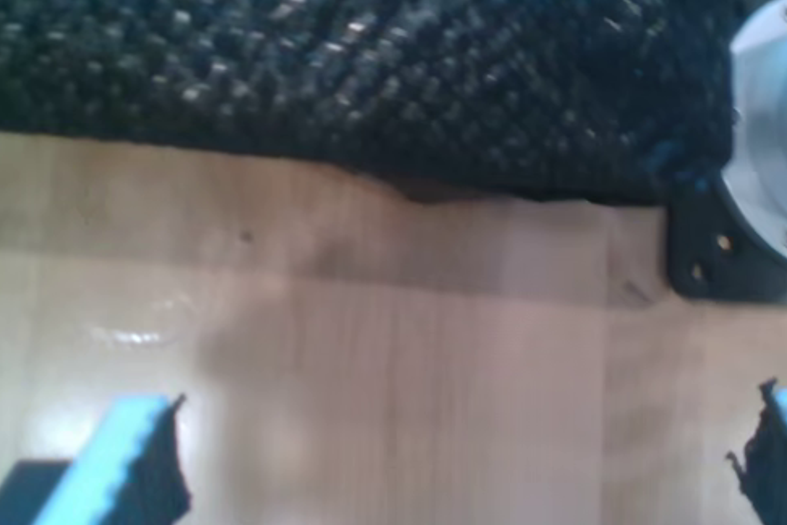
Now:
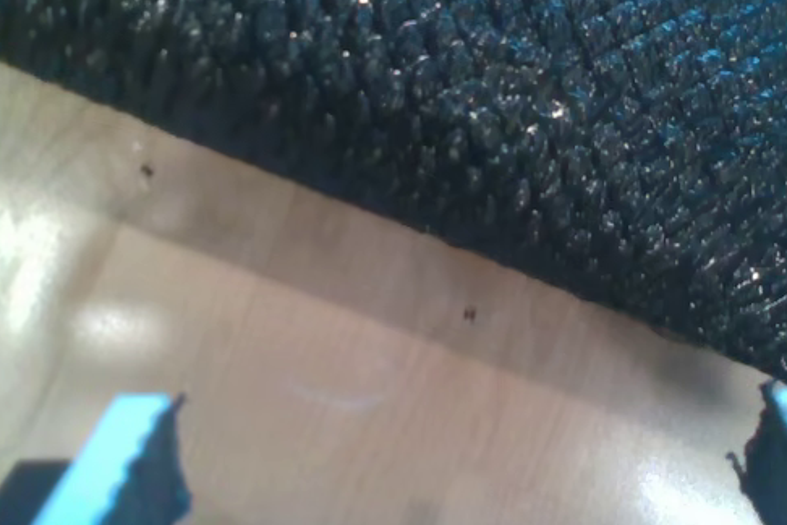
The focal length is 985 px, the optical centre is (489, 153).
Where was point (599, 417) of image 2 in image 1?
[398, 293]
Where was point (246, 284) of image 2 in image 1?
[31, 264]
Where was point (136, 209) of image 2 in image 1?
out of view
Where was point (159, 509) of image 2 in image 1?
on the gripper
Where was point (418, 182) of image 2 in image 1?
[44, 92]
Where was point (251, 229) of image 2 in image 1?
[22, 216]
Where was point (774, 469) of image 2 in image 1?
on the gripper
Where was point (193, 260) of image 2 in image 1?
out of view
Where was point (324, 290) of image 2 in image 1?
[105, 251]
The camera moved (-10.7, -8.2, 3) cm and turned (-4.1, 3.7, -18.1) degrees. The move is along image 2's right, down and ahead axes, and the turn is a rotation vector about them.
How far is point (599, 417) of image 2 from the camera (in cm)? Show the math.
Same point in image 1: (398, 293)
Lens distortion: small
With the camera's turn undone = (398, 293) rotated by (4.1, -3.7, 18.1) degrees = (307, 179)
Disparity in x = 307 - 599 = -292 px
Pixels from centre = 307 - 489 = -182 px
Depth = (focal length * move right - pixels from centre * move ahead) / disparity = (985 * (-10.7) - (-182) * 3) / (-292) = (-10539.5 - (-546)) / (-292) = -9993.5 / (-292) = 34.2 cm
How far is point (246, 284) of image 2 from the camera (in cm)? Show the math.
Same point in image 1: (31, 264)
Lens distortion: small
With the camera's turn undone = (31, 264) rotated by (4.1, -3.7, 18.1) degrees = (-49, 34)
Disparity in x = -49 - 246 = -295 px
Pixels from centre = -49 - 489 = -538 px
Depth = (focal length * move right - pixels from centre * move ahead) / disparity = (985 * (-10.7) - (-538) * 3) / (-295) = (-10539.5 - (-1614)) / (-295) = -8925.5 / (-295) = 30.3 cm
